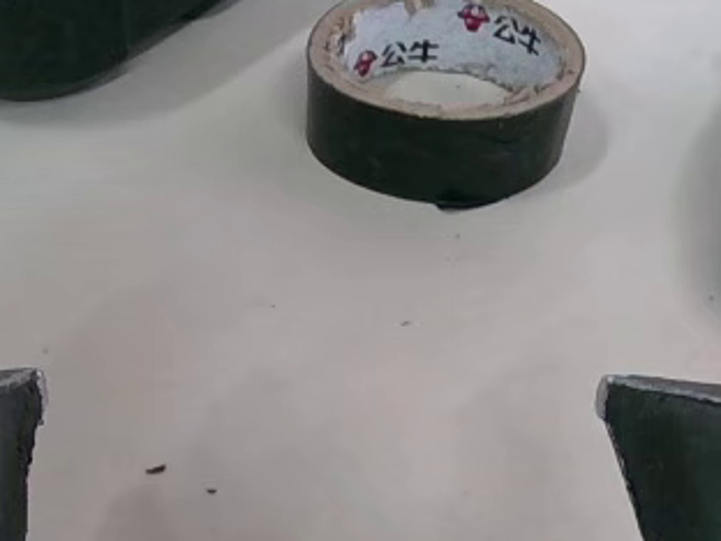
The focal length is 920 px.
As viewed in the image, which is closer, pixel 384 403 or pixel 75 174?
pixel 384 403

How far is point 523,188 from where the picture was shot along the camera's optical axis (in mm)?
191

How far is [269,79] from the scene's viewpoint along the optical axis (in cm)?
22.1

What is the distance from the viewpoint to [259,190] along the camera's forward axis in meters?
0.191

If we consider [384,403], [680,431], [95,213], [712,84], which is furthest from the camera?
[712,84]

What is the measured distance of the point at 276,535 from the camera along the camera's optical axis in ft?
0.425

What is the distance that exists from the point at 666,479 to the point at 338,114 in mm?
110

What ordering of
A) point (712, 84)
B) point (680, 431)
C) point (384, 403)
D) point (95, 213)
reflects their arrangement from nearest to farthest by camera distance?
point (680, 431)
point (384, 403)
point (95, 213)
point (712, 84)

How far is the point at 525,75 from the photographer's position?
20.8cm

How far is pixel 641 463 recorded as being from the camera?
0.329 ft

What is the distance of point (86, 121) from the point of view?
0.206 m

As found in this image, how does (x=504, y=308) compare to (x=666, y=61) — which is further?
(x=666, y=61)

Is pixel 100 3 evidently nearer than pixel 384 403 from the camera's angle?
No

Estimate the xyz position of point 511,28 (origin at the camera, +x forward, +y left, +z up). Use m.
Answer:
(0.209, -0.032, 0.052)

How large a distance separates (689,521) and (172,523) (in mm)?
73

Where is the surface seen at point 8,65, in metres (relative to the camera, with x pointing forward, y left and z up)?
(0.195, 0.075, 0.044)

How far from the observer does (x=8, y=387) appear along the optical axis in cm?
8.9

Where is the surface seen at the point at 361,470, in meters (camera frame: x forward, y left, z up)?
(0.139, 0.000, -0.030)

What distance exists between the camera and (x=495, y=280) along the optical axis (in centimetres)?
17.3

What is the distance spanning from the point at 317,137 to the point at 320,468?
81 mm

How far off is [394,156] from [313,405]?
5.8 cm

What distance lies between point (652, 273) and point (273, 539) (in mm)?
89

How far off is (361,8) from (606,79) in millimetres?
60
